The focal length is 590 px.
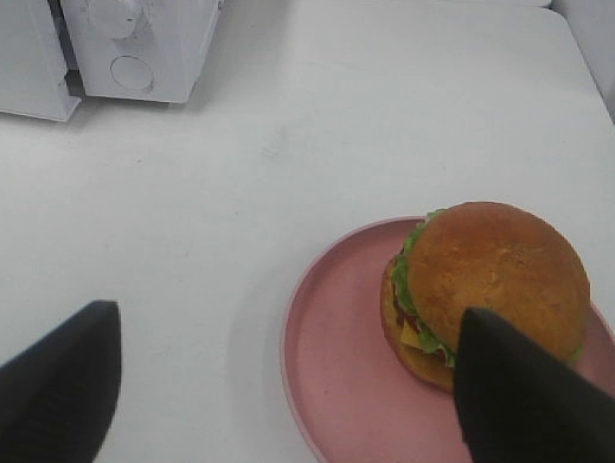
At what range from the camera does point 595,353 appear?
0.376 metres

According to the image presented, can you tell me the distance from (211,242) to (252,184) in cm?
6.6

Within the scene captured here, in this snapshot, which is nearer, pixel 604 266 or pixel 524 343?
pixel 524 343

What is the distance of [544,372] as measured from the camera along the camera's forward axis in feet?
0.319

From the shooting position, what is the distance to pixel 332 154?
0.505m

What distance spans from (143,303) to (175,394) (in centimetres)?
7.1

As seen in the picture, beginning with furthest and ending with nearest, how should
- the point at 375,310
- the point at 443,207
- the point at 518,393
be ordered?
the point at 443,207 → the point at 375,310 → the point at 518,393

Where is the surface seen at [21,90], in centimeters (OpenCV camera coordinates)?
(-24.6, -12.1, 50.3)

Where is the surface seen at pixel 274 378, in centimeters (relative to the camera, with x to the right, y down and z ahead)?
(-2.1, 9.1, 37.8)

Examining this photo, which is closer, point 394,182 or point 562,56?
point 394,182

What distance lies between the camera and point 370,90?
564mm

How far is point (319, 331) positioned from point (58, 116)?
30.6 centimetres

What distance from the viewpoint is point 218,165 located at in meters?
0.492

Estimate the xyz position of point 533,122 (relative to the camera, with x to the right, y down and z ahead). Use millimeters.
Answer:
(207, -100, 545)

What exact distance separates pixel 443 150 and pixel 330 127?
10.2 cm

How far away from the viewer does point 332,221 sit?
18.08 inches

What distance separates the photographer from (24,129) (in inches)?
20.04

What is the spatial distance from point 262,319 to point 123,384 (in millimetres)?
95

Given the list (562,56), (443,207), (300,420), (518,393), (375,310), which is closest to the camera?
(518,393)

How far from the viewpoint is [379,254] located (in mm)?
422

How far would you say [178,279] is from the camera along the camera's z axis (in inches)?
16.53

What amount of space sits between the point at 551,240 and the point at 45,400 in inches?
11.69

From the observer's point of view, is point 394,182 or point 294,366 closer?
point 294,366
